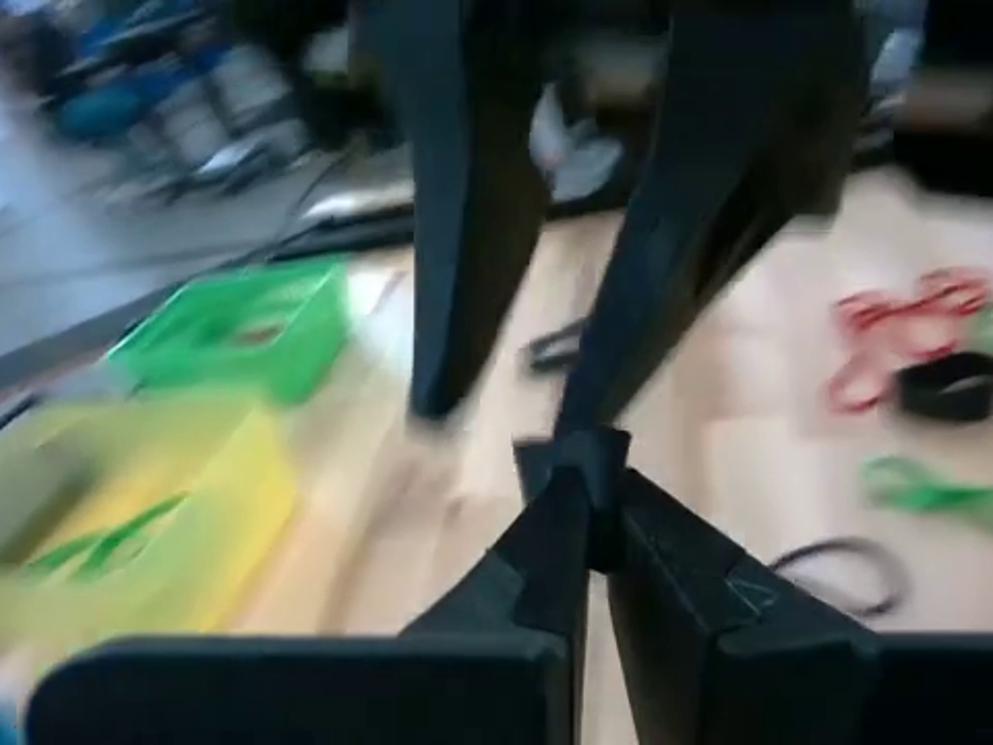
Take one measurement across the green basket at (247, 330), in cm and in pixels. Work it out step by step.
Physical span ≈ 15.6 cm
Edge pixels: (131, 333), (346, 333)
Apparent span = 346 - 131 = 215 px
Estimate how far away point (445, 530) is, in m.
0.34
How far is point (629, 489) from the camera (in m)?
0.10
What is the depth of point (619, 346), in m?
0.11
